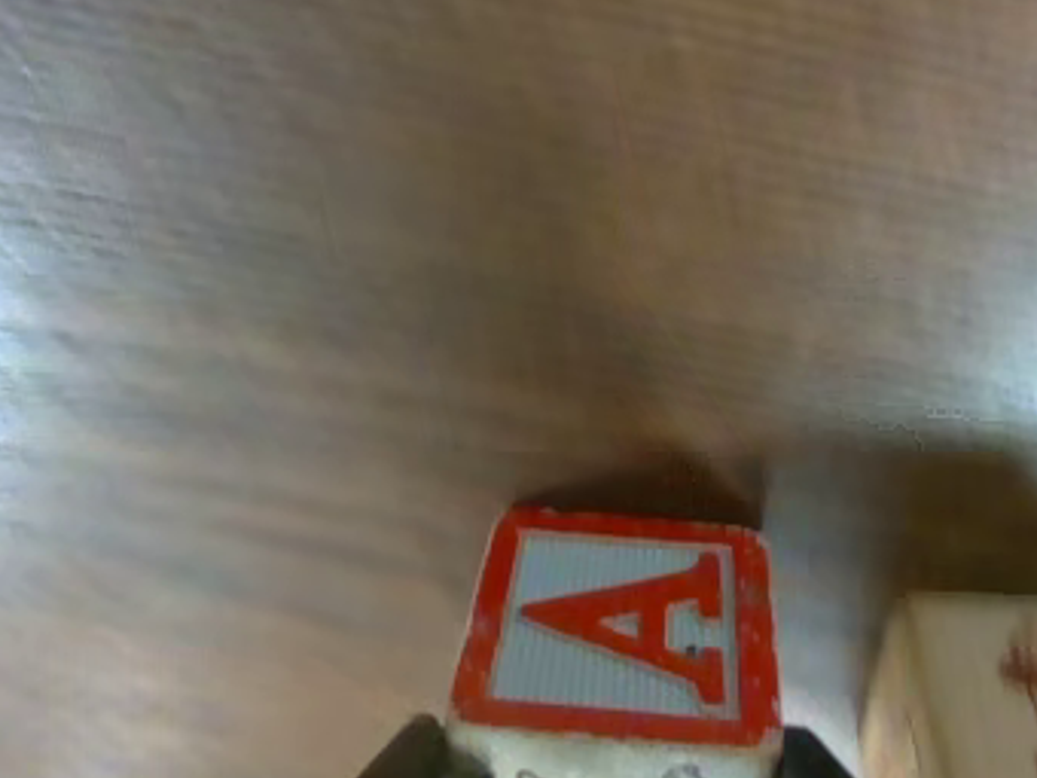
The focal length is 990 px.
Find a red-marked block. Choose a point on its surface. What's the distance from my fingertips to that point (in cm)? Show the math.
Where the fingertips would meet: at (602, 776), depth ≈ 9.5 cm
Red-marked block: at (617, 715), depth ≈ 8.8 cm
Forward = object depth − fingertip depth = 8.8 − 9.5 = -0.7 cm
Right of the fingertips ≈ 0.1 cm
Down from the fingertips ≈ -0.8 cm
Distance = √(forward² + right² + down²) = √((-0.7)² + 0.1² + (-0.8)²) = 1.1 cm
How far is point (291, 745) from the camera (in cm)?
13.7
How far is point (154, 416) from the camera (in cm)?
10.6
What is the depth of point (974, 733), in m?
0.098
